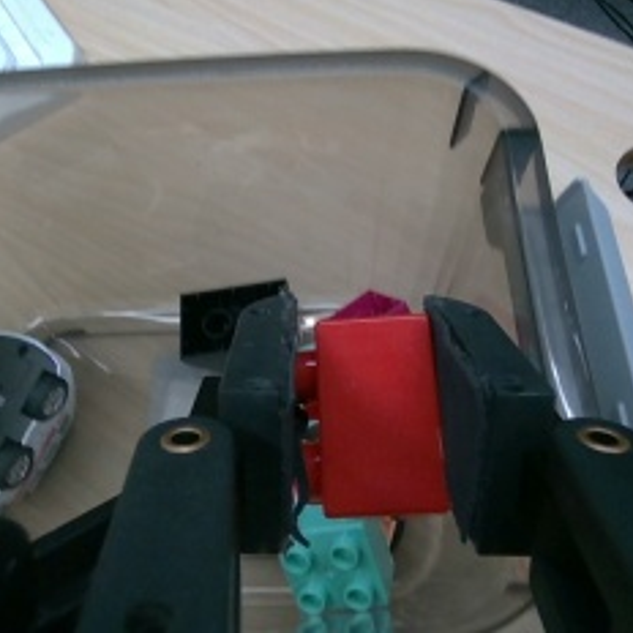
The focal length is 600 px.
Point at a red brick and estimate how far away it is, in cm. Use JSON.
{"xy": [383, 413], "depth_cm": 9.6}
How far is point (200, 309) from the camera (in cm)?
25.8
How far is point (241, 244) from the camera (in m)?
0.305
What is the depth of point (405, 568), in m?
0.226
